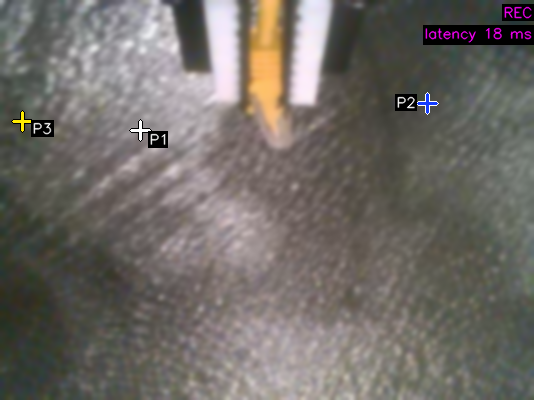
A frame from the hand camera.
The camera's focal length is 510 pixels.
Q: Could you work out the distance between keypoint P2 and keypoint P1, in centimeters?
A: 18.8 cm
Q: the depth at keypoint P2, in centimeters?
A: 33.3 cm
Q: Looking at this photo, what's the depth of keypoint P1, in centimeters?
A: 33.4 cm
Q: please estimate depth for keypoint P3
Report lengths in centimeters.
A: 33.6 cm
